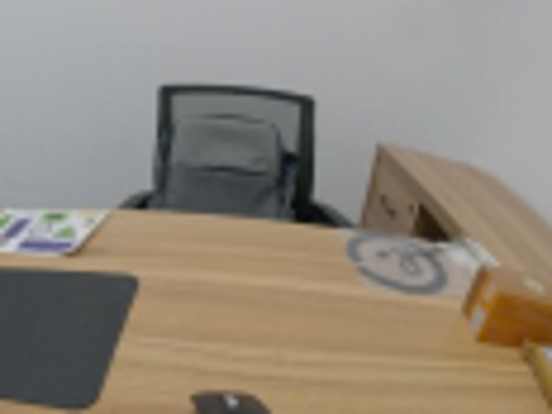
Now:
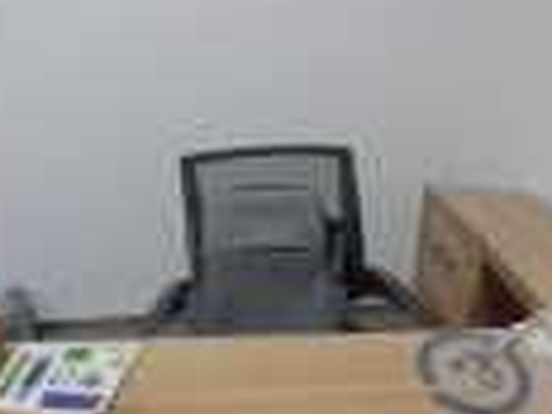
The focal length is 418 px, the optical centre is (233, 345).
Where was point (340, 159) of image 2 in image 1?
[303, 106]
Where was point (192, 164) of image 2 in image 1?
[170, 93]
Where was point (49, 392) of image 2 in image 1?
[27, 240]
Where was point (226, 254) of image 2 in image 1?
[189, 169]
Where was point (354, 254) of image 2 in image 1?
[304, 187]
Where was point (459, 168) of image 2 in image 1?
[416, 140]
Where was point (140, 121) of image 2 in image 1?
[124, 58]
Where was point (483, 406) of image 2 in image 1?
[401, 283]
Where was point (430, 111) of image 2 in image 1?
[396, 85]
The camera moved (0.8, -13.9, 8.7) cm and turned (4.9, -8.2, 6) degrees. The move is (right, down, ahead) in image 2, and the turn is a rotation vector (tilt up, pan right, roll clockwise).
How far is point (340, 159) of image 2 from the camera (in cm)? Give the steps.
Match in image 1: (303, 106)
Lens distortion: too large to triangulate
Depth: about 92.9 cm
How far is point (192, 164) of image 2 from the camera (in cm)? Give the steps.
Match in image 1: (170, 93)
Lens distortion: too large to triangulate
Depth: about 94.6 cm
